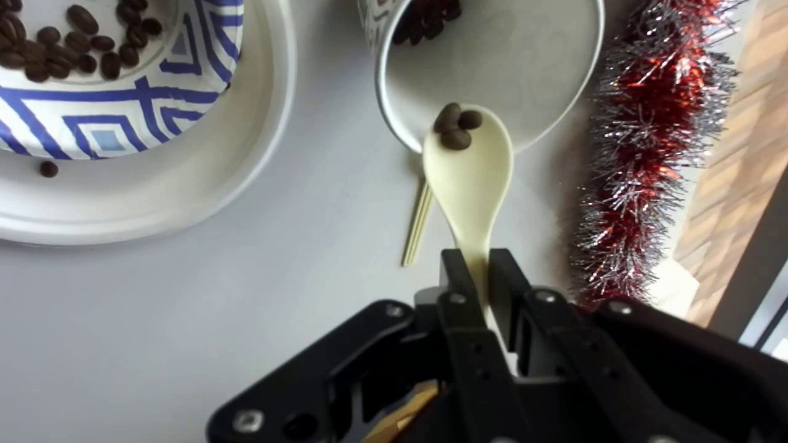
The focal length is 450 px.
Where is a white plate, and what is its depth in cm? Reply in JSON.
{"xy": [138, 195], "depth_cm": 27.5}
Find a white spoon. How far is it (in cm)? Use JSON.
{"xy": [469, 173], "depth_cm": 17.2}
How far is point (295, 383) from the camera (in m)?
0.09
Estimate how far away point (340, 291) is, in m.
0.39
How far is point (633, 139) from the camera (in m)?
0.34
